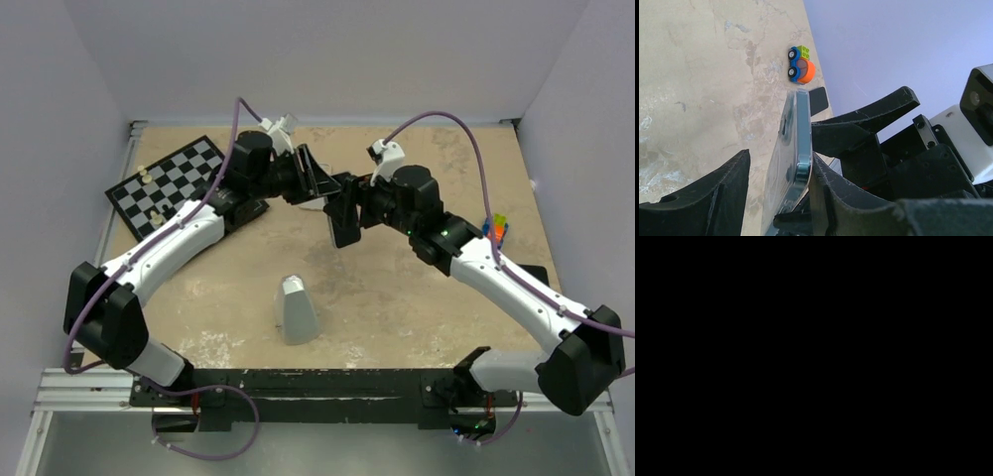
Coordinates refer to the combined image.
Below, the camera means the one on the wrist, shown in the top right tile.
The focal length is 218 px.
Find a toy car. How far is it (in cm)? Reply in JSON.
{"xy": [800, 64], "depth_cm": 56.1}
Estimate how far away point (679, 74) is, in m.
0.348
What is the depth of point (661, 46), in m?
0.329
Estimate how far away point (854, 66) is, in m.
0.670
